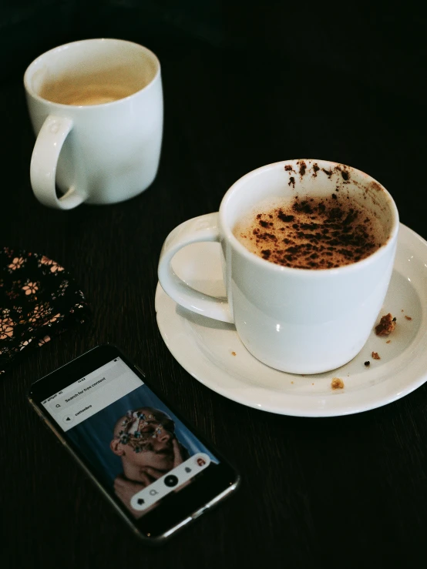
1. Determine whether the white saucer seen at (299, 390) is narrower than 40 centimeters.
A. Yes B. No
A. Yes
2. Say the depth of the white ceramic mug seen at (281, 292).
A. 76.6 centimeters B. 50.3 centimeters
B. 50.3 centimeters
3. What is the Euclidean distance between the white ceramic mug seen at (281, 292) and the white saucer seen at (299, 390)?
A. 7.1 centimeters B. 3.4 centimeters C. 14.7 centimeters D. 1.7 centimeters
A. 7.1 centimeters
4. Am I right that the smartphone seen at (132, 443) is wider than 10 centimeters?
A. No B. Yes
A. No
